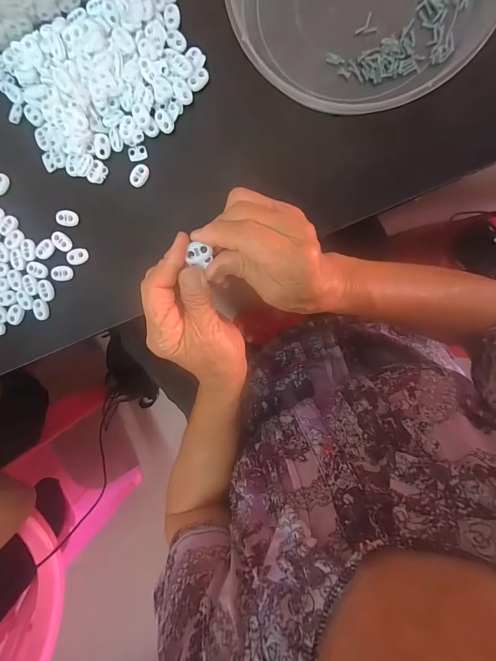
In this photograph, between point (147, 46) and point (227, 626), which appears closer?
point (227, 626)

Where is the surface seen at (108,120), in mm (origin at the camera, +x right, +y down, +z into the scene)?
(-138, -208, 318)

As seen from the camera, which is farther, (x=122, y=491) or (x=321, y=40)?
(x=122, y=491)

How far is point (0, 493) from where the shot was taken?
23.87 inches

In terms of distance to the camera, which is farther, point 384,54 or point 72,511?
point 72,511

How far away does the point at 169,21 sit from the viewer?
0.31 meters

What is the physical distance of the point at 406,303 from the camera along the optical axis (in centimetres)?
27.9

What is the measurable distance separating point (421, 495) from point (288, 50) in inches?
15.35

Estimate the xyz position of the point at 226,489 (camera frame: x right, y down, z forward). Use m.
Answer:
(-0.022, 0.161, 0.330)

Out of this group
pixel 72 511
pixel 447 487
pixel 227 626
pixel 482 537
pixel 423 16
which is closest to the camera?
pixel 482 537

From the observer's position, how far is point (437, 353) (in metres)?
0.40

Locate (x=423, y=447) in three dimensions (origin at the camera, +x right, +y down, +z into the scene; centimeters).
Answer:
(11.9, 8.0, 22.1)

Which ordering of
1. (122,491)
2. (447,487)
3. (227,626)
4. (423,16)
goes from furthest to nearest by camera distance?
1. (122,491)
2. (423,16)
3. (227,626)
4. (447,487)

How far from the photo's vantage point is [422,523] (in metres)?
0.17

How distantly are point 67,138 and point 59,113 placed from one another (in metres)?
0.02

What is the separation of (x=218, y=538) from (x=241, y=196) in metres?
0.29

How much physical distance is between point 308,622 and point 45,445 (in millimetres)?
852

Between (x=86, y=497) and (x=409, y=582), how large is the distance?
94.9 cm

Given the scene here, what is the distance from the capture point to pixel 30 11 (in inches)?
11.79

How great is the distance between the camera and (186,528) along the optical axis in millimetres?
315

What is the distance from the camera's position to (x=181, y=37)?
31.0 centimetres

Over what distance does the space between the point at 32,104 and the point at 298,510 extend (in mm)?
442

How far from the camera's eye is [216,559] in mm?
271
